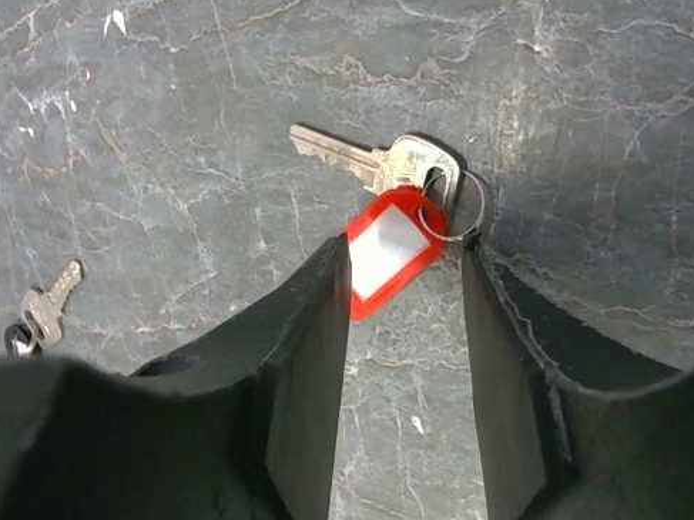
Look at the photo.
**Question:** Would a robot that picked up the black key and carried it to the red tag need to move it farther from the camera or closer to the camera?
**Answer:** closer

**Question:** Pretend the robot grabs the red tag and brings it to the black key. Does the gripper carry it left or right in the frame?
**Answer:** left

